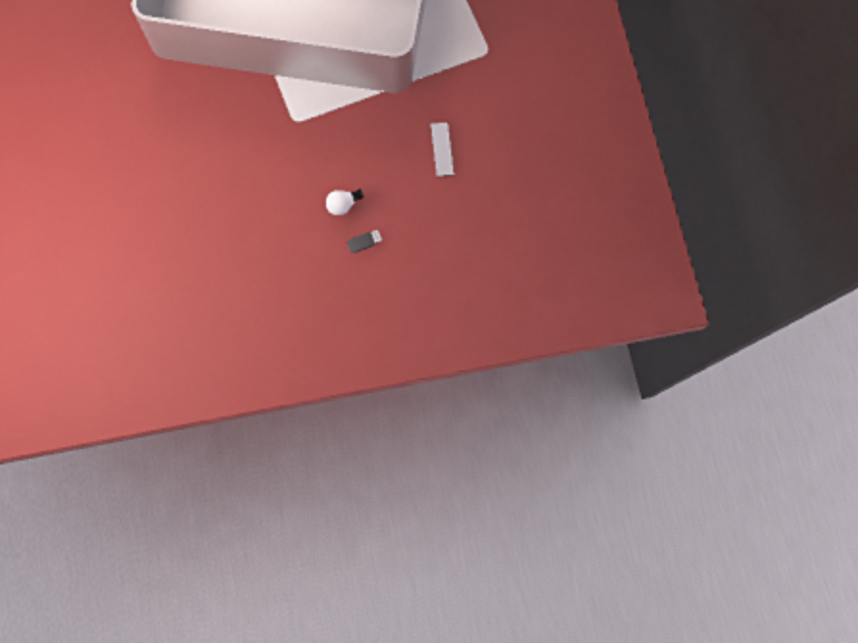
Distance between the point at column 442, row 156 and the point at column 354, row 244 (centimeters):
16
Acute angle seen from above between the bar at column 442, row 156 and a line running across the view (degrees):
84
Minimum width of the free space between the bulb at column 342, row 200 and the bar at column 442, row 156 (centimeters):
9
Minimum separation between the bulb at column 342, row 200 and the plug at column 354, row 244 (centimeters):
3
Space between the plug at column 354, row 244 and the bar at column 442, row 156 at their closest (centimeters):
10
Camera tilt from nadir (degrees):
13
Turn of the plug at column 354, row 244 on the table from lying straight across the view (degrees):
23
